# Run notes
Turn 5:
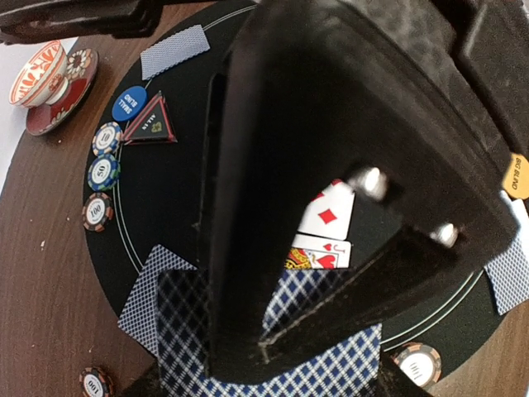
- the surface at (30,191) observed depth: 0.282 metres
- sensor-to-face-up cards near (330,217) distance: 0.206 metres
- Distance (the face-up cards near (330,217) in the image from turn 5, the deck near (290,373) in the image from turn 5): 0.151 metres
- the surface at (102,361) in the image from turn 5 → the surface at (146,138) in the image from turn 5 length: 0.223 metres
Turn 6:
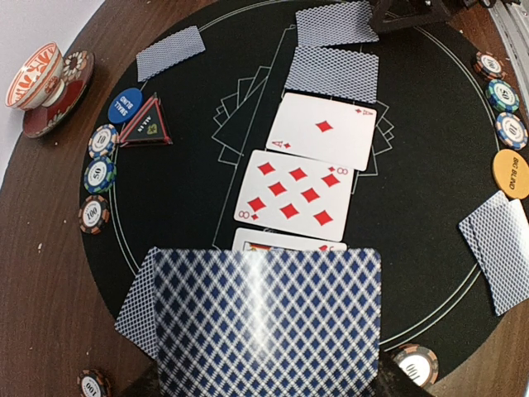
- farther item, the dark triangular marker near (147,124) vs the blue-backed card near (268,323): the dark triangular marker
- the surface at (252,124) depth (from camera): 0.240 metres
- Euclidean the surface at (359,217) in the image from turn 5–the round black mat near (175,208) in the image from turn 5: 0.153 metres
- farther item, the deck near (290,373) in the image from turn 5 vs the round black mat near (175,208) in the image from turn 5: the round black mat
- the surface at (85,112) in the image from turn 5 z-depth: 0.297 metres
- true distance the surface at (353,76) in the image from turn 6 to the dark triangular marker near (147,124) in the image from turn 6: 0.209 metres
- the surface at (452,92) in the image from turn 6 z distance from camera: 0.219 metres
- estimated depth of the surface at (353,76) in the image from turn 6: 0.239 metres
